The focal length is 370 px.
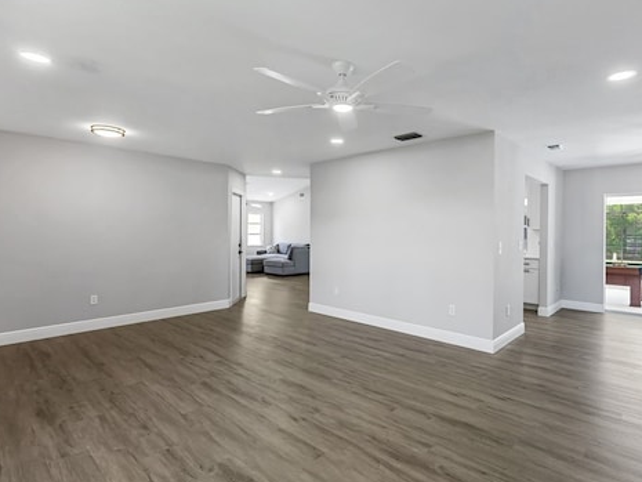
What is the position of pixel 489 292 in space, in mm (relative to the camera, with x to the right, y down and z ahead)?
(2009, 603, 4161)

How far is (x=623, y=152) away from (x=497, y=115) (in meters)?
2.90

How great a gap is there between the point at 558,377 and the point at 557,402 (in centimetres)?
61

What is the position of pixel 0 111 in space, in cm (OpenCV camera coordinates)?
(-319, -132, 418)

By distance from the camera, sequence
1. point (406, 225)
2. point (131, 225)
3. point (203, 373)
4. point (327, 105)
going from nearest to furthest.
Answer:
point (327, 105) → point (203, 373) → point (406, 225) → point (131, 225)

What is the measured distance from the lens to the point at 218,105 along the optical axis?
3616 millimetres

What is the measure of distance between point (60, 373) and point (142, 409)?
1.42 meters

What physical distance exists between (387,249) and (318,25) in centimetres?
366

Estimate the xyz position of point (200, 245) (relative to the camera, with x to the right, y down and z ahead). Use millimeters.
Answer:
(-2003, 61, 6706)

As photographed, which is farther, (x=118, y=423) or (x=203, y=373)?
(x=203, y=373)

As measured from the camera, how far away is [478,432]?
8.36ft

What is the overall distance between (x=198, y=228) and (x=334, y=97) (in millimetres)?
4720

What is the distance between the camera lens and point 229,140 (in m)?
4.99

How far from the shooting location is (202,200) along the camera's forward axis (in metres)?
6.71

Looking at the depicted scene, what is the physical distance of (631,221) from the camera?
6055 millimetres

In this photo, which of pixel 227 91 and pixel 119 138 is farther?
pixel 119 138

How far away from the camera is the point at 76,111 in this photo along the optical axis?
4038 millimetres

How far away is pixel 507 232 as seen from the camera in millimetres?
4469

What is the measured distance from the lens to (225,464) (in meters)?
2.40

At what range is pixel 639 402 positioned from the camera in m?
2.81

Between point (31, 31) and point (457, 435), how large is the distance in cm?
376

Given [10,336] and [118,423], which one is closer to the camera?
[118,423]

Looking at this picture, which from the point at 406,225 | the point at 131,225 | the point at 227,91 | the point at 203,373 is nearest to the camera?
the point at 227,91
